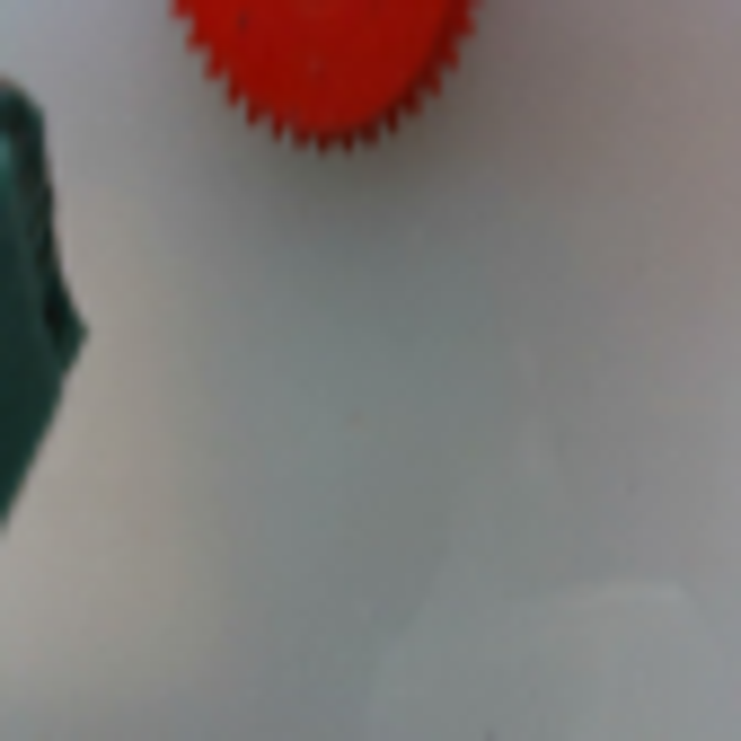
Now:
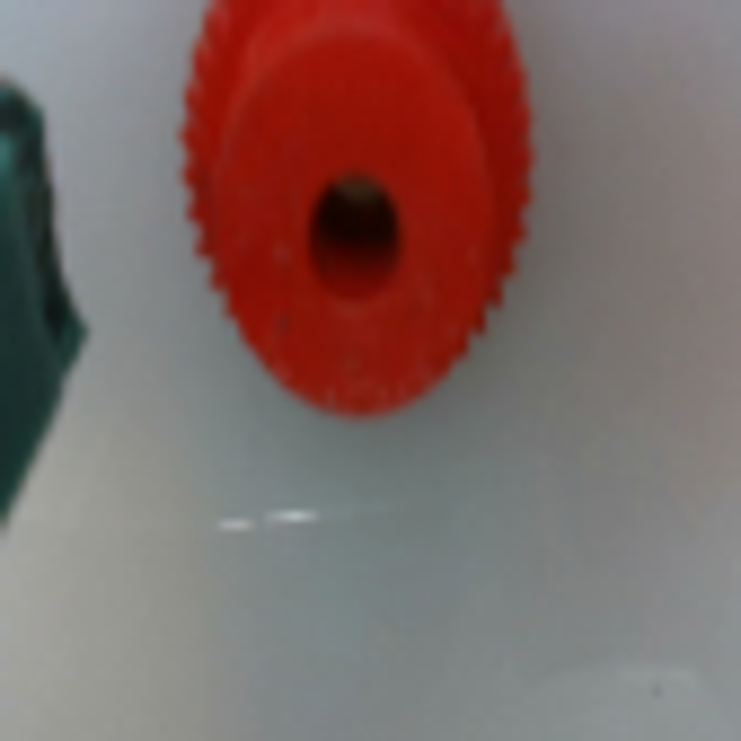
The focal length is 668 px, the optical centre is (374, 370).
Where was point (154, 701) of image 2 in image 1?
[168, 730]
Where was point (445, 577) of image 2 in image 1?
[459, 622]
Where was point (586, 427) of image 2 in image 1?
[606, 480]
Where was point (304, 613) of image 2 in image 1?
[318, 653]
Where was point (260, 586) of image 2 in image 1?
[274, 627]
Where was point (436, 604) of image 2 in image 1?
[450, 647]
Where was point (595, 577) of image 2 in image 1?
[610, 624]
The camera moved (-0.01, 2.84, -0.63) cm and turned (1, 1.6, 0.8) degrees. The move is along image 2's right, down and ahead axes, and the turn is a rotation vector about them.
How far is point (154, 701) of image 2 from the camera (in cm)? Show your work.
Same point in image 1: (168, 730)
Lens distortion: too large to triangulate
Estimated depth ~ 36.4 cm
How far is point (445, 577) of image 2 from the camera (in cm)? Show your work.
Same point in image 1: (459, 622)
Lens distortion: too large to triangulate
Estimated depth ~ 33.4 cm
